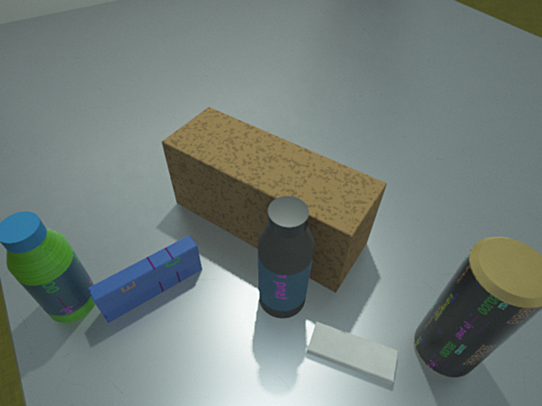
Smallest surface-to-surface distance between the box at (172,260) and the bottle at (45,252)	1 centimetre
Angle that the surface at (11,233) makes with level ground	0 deg
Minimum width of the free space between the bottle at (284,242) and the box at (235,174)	1 centimetre
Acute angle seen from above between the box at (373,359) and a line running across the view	21 deg
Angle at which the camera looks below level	48 deg
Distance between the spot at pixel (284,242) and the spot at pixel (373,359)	14 centimetres
